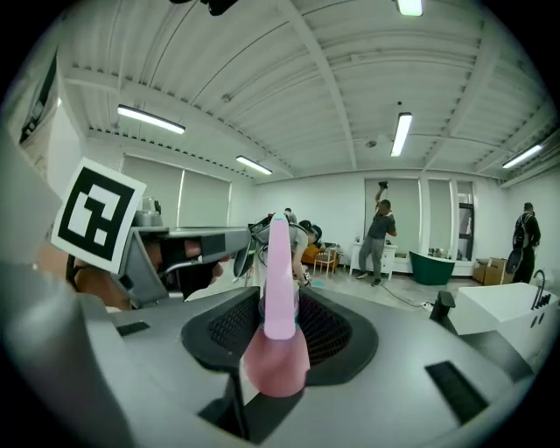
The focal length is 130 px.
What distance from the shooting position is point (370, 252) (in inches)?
99.66

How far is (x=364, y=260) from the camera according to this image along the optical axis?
2645 millimetres

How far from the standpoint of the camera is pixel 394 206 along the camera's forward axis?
9.368 ft

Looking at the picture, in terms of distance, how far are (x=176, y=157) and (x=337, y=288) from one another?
503.6 centimetres

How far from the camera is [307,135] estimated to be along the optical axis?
2.308 meters

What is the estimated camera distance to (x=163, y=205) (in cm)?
294.0

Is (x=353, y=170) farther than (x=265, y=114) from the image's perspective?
Yes

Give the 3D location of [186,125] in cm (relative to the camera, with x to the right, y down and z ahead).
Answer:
(-181.1, -191.2, 193.0)

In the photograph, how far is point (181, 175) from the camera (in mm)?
3234

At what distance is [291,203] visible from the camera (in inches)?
175.87

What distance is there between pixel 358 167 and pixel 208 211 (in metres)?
4.686

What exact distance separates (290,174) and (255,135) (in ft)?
5.978

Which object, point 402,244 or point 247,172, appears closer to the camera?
point 402,244

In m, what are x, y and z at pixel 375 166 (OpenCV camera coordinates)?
(2.492, -1.449, 2.815)

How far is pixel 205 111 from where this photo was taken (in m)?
1.648

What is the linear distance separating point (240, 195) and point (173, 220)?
247.3 centimetres

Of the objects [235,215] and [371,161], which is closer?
[371,161]

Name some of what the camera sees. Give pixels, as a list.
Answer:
- bottle (276, 368)
